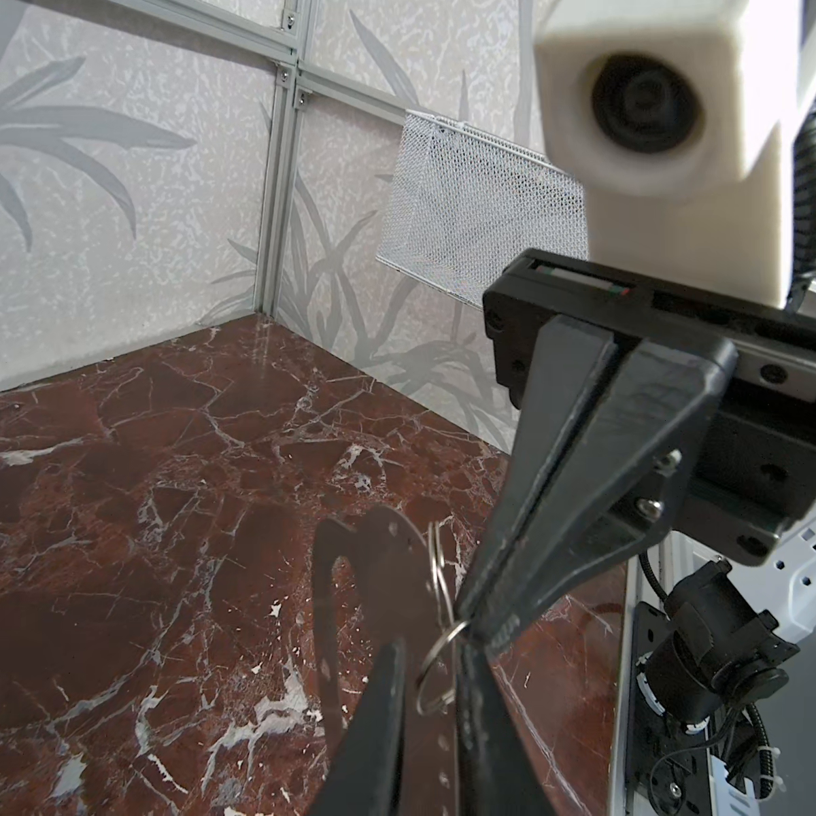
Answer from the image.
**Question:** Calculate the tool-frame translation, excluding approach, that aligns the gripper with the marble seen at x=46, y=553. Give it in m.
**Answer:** 0.320 m left, 0.189 m down

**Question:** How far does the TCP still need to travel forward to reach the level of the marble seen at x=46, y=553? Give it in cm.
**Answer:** 23.5 cm

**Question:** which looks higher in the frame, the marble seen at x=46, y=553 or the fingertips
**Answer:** the marble seen at x=46, y=553

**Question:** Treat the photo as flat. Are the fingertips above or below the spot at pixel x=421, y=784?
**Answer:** above

